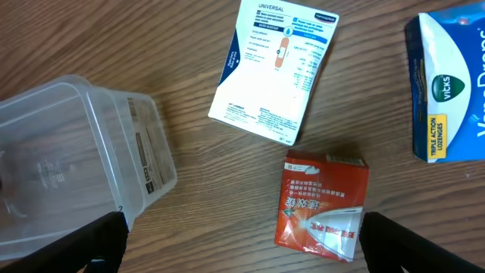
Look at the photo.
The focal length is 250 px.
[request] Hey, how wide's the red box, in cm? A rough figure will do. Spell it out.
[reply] Seven centimetres.
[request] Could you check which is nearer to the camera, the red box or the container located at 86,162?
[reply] The red box.
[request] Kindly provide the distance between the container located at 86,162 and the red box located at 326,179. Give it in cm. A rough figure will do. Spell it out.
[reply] Thirty centimetres.
